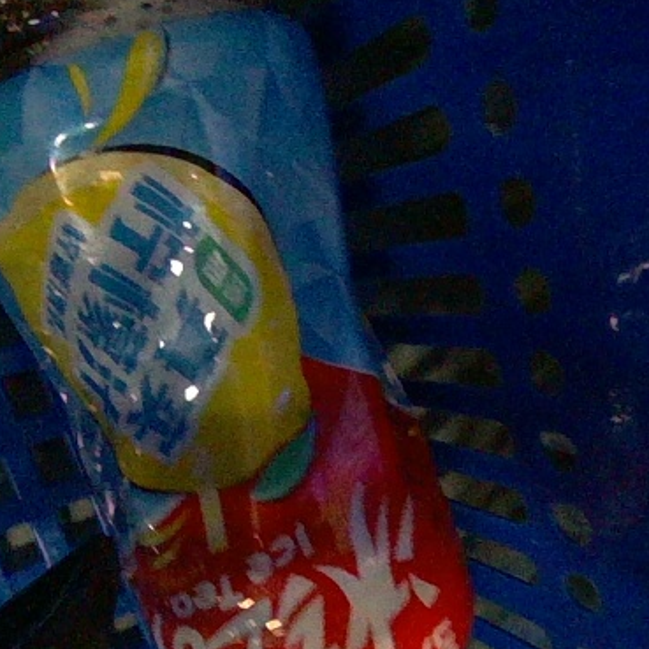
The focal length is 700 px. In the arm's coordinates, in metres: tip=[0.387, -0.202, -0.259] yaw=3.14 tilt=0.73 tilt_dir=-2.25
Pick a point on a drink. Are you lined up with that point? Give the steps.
Drink: at (285, 558)
Where the gripper would land if lowered vertically: (351, 548)
Error right in the image: about -0.010 m
Error up in the image: about -0.001 m
Image right, in the arm's axes = (cos(yaw), sin(yaw)) = (cos(3.14), sin(3.14)) = (-1.000, 0.002)
Image up, in the arm's axes = (-sin(yaw), cos(yaw)) = (-0.002, -1.000)
Move = error right * image right + error up * image up = -0.010 * (-1.000, 0.002) + (-0.001) * (-0.002, -1.000) = (0.010, 0.001) m
Target = tip + move = (0.387, -0.202) + (0.010, 0.001) = (0.397, -0.201) m
Length of the move = sqrt(0.010^2 + 0.001^2) = 0.010 m
Lined up (within 0.02 m)? 0.010 < 0.02, so yes
